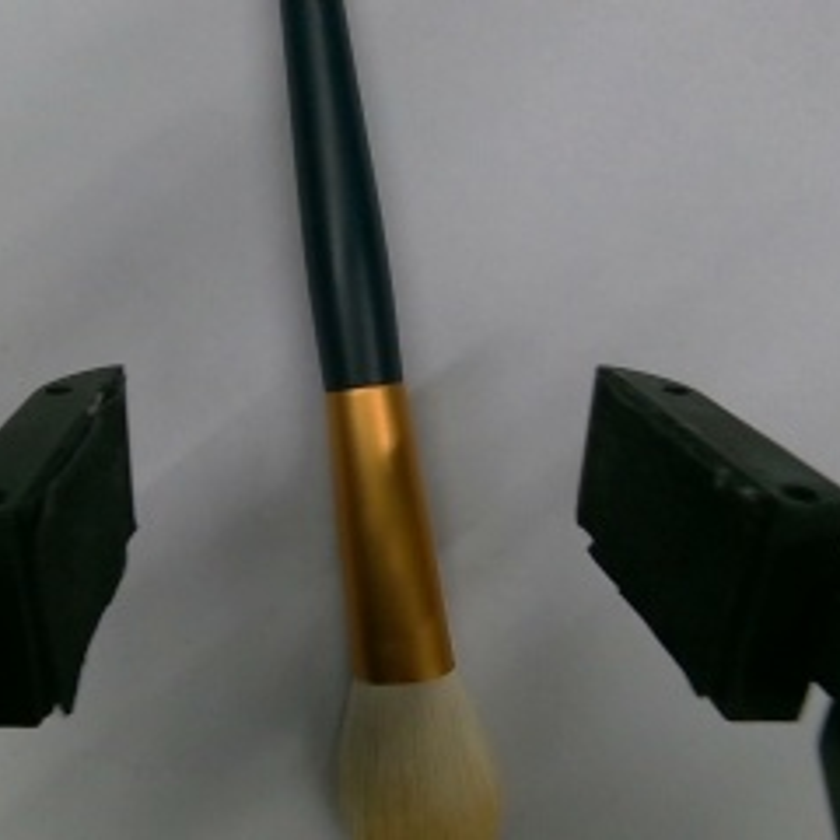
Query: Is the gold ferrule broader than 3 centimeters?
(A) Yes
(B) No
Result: (B) No
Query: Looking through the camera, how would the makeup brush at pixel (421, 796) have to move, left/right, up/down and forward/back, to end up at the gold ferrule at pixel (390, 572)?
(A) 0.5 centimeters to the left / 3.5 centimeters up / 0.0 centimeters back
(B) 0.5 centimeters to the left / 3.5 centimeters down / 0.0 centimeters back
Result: (A) 0.5 centimeters to the left / 3.5 centimeters up / 0.0 centimeters back
